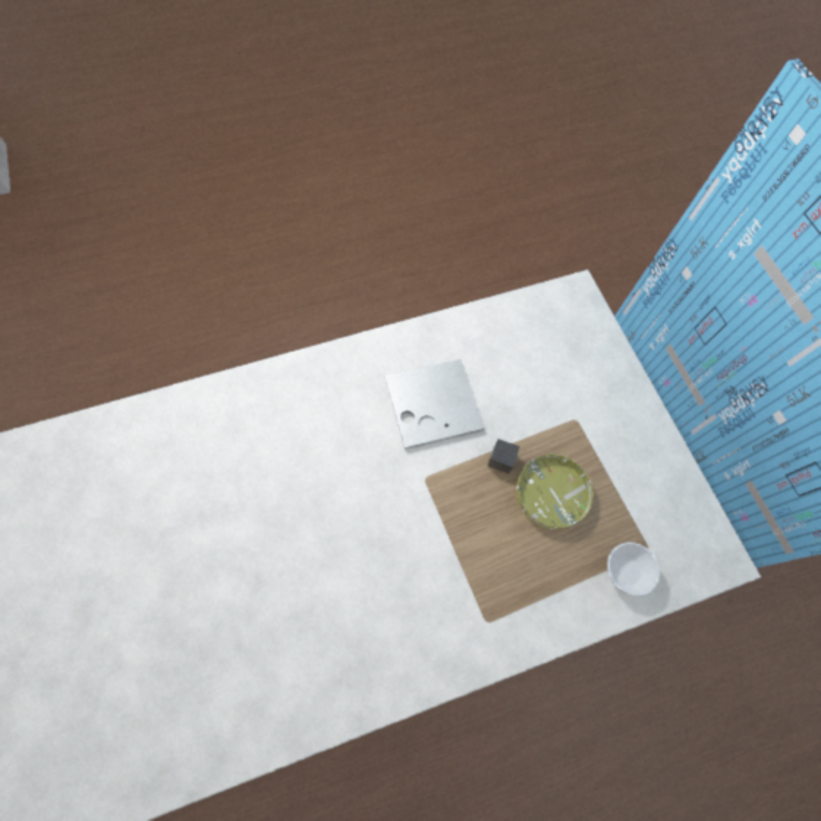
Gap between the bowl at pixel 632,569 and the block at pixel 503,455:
9.0 inches
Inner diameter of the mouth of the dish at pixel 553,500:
5.4 inches
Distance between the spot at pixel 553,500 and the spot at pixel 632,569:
7.3 inches
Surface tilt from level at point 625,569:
0°
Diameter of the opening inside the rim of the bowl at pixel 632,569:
3.4 inches
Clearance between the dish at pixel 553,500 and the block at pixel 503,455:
0.7 inches
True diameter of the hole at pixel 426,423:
1.4 inches
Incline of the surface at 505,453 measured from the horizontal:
1°
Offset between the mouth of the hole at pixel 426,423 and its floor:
0.3 inches
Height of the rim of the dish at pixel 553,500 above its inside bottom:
0.9 inches
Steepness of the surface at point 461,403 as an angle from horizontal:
0°
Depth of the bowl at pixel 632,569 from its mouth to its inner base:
1.2 inches
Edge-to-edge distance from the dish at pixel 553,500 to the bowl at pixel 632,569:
2.9 inches
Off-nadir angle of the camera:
23°
